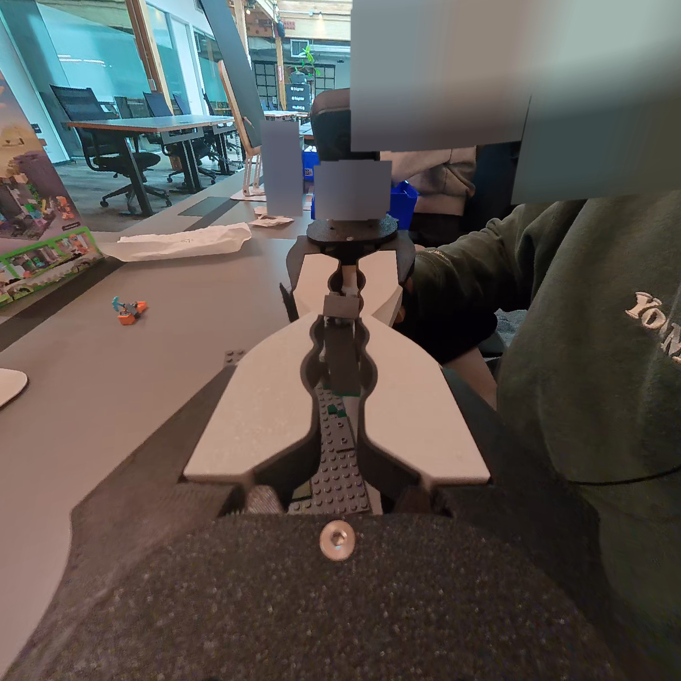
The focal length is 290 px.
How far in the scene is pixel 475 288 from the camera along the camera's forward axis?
35.7cm

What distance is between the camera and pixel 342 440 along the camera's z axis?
0.257 meters

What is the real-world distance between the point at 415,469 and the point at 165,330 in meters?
0.401

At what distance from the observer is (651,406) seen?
6.39 inches

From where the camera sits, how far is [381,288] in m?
0.181

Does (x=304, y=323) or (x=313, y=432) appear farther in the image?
(x=304, y=323)

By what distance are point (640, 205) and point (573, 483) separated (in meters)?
0.193

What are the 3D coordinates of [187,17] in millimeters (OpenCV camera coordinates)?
(-2538, -5365, 4837)

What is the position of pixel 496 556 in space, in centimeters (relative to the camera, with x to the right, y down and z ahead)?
(2.5, 3.5, 4.8)

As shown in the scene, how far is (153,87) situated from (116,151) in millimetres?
2187

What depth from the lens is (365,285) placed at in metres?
0.191

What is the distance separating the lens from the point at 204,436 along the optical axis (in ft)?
0.232

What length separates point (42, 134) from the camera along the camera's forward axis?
4380mm

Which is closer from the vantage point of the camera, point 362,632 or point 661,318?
point 362,632

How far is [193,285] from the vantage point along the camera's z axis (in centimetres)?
47.6

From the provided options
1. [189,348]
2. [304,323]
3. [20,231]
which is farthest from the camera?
[20,231]

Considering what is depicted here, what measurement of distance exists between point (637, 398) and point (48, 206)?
0.718 metres

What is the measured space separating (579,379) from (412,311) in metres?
0.177

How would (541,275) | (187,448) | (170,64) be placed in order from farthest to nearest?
(170,64), (541,275), (187,448)

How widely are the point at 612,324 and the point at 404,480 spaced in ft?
0.699

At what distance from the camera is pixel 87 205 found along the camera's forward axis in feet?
10.520

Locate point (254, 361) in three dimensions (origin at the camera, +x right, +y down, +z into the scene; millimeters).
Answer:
(-28, 7, 95)
